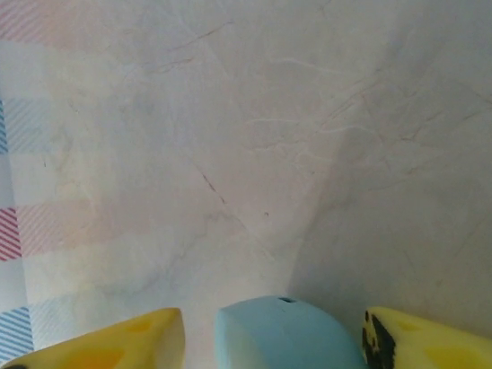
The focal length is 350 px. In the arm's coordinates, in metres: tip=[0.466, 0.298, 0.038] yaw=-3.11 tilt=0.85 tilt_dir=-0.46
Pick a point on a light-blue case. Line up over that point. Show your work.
Light-blue case: at (290, 355)
Going straight down, the gripper lands at: (273, 326)
Offset right in the image ≈ 0.014 m
Offset up in the image ≈ 0.001 m
Image right, in the arm's axes = (cos(yaw), sin(yaw)) = (cos(-3.11), sin(-3.11)) = (-1.000, -0.032)
Image up, in the arm's axes = (-sin(yaw), cos(yaw)) = (0.032, -1.000)
Move = offset right · image right + offset up · image up = 0.014 · (-1.000, -0.032) + 0.001 · (0.032, -1.000) = (-0.014, -0.001) m
Goal = tip + move = (0.466, 0.298) + (-0.014, -0.001) = (0.452, 0.297) m
Length of the move = √((-0.014)² + (-0.001)²) = 0.014 m
Lined up to begin with (within 0.02 m)? 0.014 < 0.02, so yes
